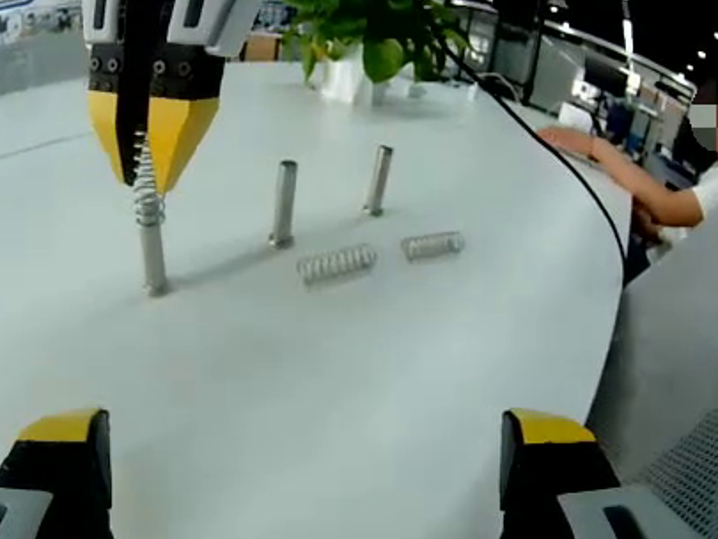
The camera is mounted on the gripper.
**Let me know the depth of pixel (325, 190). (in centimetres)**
approx. 33.8 cm

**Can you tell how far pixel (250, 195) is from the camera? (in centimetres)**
approx. 30.5 cm

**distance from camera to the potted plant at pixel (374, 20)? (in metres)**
approx. 0.550 m

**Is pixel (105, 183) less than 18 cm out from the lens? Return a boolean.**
false

